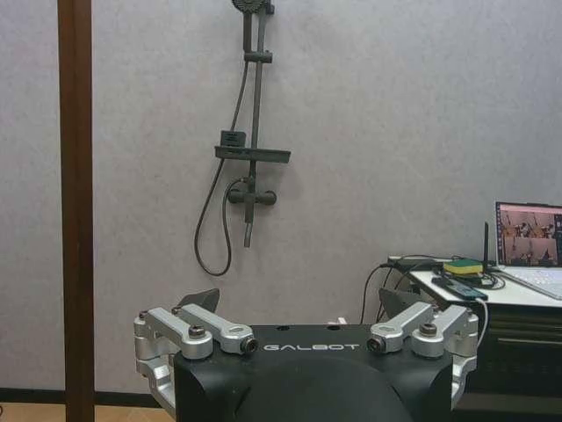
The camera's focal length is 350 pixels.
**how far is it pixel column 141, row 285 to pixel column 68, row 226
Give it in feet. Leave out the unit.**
2.9

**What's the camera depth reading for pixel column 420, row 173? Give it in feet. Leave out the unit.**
4.6

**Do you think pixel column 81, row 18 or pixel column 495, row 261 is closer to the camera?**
pixel column 81, row 18

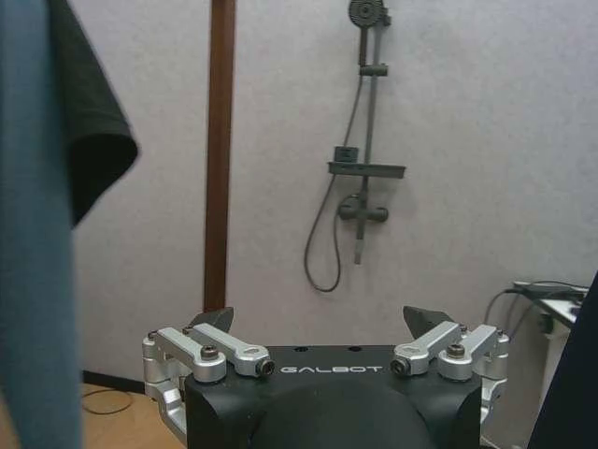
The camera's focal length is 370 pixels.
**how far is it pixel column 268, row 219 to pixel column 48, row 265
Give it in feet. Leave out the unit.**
4.3

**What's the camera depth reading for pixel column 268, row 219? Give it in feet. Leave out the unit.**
5.0

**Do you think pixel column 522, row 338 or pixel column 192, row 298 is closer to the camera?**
pixel column 522, row 338

